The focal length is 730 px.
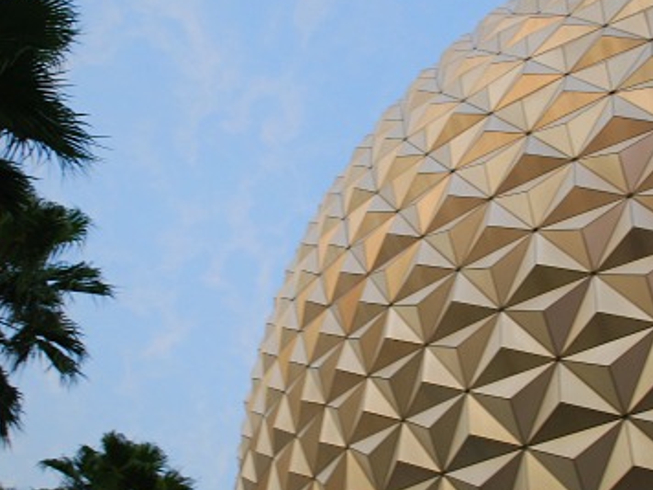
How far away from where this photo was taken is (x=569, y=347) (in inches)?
355

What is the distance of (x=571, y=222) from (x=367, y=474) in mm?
4556

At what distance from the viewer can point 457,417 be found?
9628 millimetres

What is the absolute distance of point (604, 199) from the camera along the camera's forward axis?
377 inches

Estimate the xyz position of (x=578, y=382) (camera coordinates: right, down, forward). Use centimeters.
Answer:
(309, 168, 878)

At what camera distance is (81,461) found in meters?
17.8

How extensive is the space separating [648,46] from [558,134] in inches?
80.8

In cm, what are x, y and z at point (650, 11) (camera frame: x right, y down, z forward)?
(526, -378, 1148)

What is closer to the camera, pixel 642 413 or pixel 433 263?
pixel 642 413

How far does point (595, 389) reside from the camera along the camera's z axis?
8.63m

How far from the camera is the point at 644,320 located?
28.2 feet

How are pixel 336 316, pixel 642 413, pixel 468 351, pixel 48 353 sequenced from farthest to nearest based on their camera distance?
pixel 48 353 > pixel 336 316 > pixel 468 351 > pixel 642 413

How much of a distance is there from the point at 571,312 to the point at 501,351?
40.7 inches

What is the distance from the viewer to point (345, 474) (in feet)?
35.4

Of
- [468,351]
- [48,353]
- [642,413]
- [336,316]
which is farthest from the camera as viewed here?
[48,353]

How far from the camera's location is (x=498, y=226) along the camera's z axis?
33.9 feet

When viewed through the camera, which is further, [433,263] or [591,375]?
[433,263]

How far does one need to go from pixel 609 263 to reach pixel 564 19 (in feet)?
18.9

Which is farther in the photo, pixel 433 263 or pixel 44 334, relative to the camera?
pixel 44 334

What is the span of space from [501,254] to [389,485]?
141 inches

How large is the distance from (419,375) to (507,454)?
1.72m

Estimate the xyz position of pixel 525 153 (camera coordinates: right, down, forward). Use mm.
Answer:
(3002, -1381, 10772)

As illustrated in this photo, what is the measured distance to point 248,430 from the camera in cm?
1565
